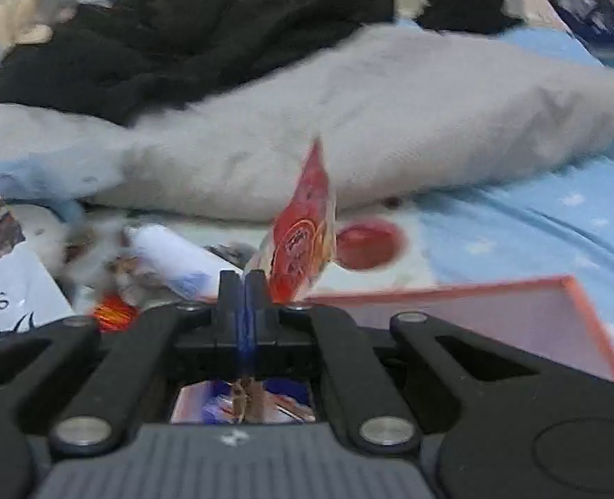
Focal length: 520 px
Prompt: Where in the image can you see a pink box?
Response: (508, 316)

